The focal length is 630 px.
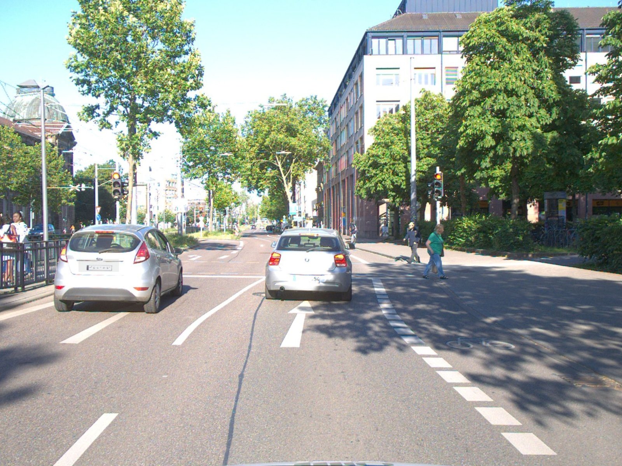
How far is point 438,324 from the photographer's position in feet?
33.1

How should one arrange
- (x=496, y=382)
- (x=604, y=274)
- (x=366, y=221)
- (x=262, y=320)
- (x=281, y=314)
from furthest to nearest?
(x=366, y=221), (x=604, y=274), (x=281, y=314), (x=262, y=320), (x=496, y=382)

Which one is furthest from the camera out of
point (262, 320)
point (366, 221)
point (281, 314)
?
point (366, 221)

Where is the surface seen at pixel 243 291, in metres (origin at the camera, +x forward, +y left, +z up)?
(14.28, 1.54, -1.25)

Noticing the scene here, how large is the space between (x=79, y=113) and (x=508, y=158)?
62.1 ft

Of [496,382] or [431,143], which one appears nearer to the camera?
[496,382]

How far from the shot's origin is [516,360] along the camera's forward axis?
750 cm

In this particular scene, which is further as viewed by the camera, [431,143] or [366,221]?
[366,221]

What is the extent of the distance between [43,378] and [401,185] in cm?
3896

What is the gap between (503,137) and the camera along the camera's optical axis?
3073 centimetres

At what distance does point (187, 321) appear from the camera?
33.3 ft

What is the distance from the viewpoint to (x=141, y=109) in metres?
27.4

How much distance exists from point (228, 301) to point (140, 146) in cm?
1716

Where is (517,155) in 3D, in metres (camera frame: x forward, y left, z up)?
(27.06, -8.92, 3.20)

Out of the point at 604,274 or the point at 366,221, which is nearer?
the point at 604,274

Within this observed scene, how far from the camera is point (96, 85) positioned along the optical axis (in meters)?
24.9

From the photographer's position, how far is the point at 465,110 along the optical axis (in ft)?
94.4

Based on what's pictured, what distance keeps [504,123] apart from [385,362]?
22.4 metres

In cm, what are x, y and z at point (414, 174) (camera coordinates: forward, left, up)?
(4147, -685, 367)

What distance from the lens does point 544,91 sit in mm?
27822

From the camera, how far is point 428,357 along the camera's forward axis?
7.59 metres

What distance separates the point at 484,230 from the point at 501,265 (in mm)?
9115

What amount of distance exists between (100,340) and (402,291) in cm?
807
